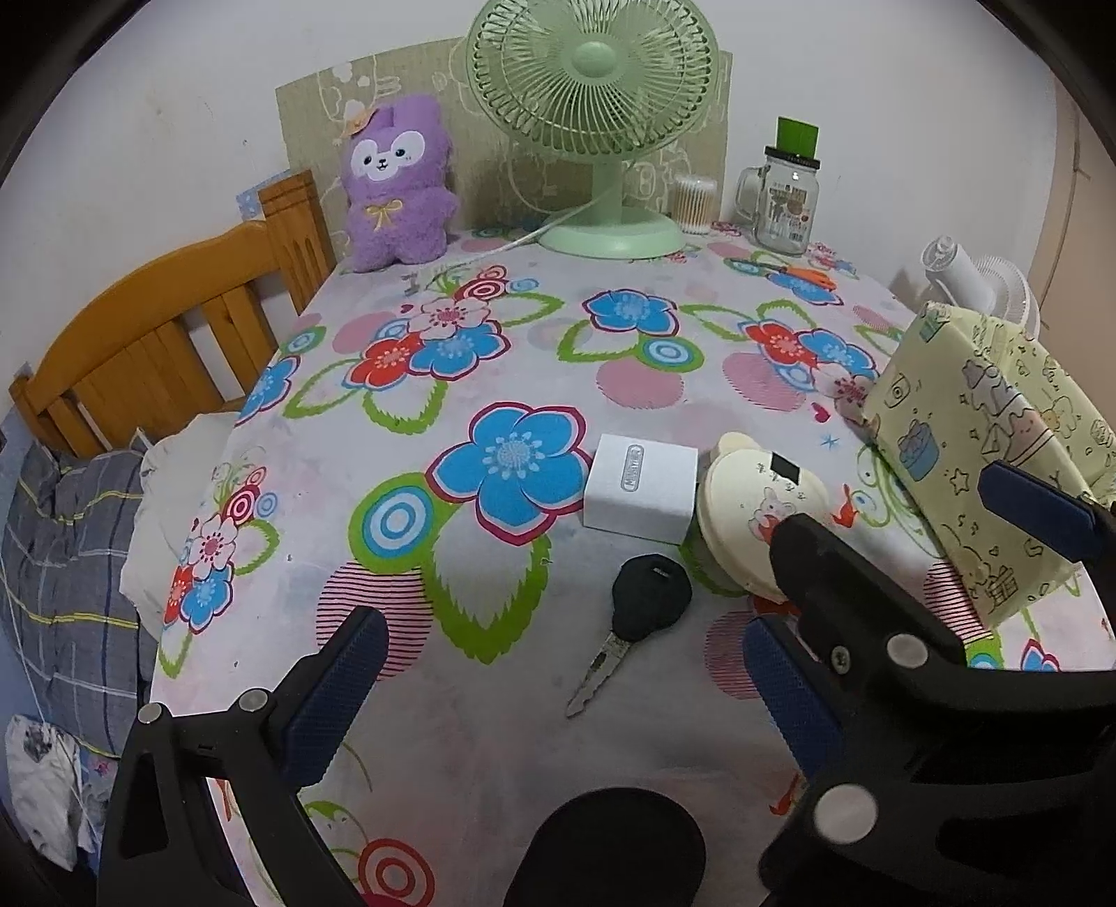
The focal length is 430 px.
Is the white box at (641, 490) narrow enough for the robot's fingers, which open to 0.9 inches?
Nope.
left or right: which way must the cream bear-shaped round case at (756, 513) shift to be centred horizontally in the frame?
Left.
